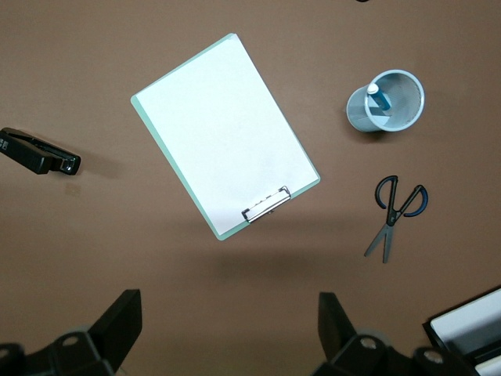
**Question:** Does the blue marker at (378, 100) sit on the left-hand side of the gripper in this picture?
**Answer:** No

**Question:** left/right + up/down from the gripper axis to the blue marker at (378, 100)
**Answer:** 20.8 cm to the right, 16.0 cm up

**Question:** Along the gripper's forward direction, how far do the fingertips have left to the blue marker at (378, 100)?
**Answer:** 31.9 cm

